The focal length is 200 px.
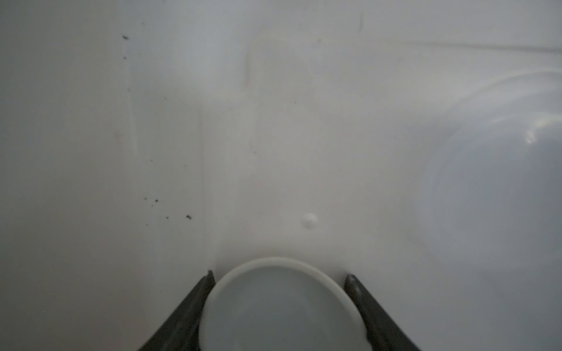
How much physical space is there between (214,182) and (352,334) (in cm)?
8.0

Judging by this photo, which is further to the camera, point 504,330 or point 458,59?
point 504,330

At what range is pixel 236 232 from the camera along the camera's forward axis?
0.09 m

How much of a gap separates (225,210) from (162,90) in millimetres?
54

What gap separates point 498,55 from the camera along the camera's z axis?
0.212 ft

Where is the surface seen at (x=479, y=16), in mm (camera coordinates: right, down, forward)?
(63, -47, 63)

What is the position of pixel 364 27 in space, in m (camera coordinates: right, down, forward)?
(0.029, -0.047, 0.067)

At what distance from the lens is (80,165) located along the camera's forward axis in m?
0.10

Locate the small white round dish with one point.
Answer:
(283, 306)

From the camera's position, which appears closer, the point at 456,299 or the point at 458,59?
the point at 458,59

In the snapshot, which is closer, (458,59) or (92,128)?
(458,59)

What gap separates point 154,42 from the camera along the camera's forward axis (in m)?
0.08

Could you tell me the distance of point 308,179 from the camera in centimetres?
8.3

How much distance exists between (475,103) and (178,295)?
0.15 metres

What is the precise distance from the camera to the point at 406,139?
0.07 meters

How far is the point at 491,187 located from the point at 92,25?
166mm

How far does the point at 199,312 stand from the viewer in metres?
0.08

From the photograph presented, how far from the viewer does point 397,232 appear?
8.3cm
